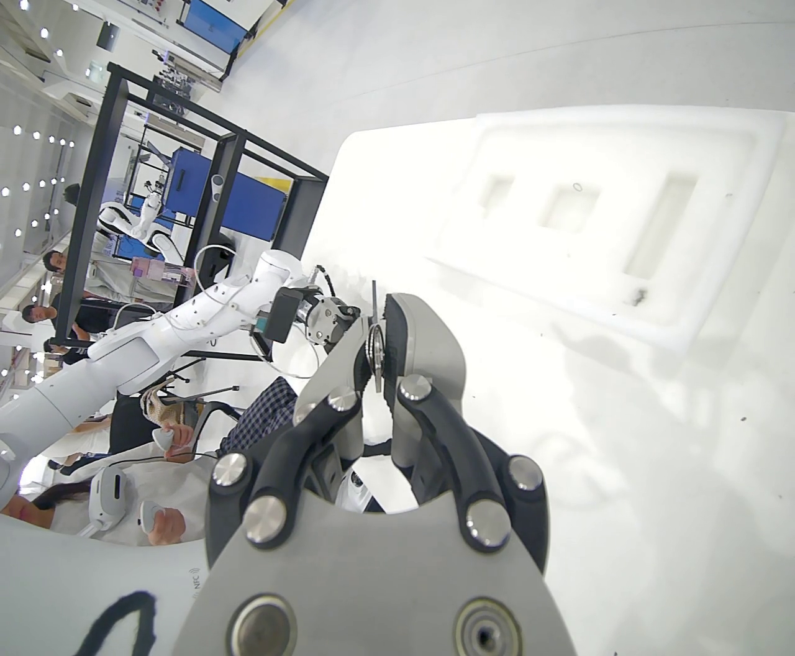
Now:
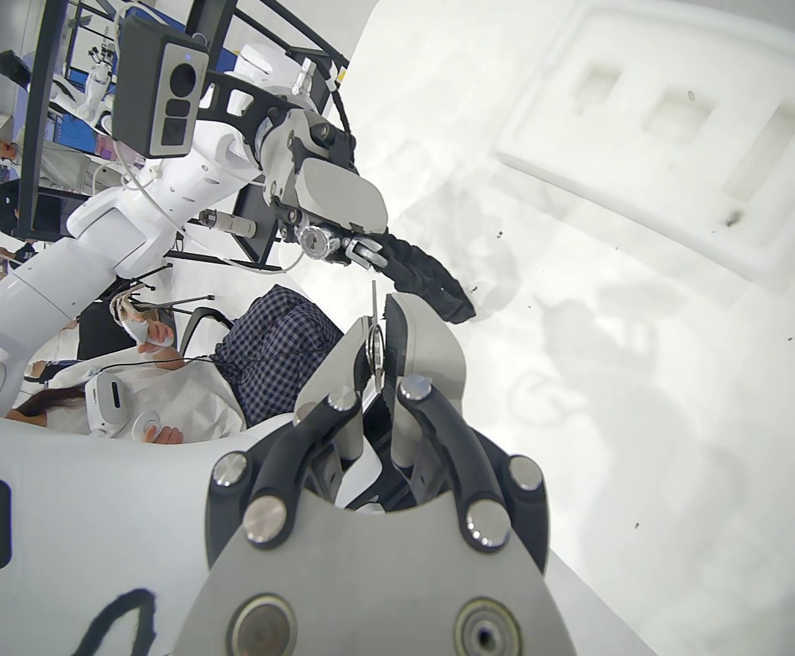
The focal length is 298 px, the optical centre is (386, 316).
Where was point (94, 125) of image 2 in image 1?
[146, 242]
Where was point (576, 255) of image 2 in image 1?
[508, 343]
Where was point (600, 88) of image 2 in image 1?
[502, 195]
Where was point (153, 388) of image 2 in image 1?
[154, 483]
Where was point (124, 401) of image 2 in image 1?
[124, 494]
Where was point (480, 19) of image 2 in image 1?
[414, 149]
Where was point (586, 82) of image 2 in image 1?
[491, 191]
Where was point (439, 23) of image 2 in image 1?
[386, 155]
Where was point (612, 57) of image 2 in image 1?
[509, 167]
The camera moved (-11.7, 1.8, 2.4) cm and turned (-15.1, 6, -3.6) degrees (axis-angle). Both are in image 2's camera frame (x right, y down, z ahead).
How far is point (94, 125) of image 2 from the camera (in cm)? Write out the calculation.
Match in image 1: (146, 242)
Lens distortion: too large to triangulate
Estimated depth ≈ 192.4 cm
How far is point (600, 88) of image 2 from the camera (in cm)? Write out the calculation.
Match in image 1: (502, 195)
Lens distortion: too large to triangulate
Estimated depth ≈ 30.1 cm
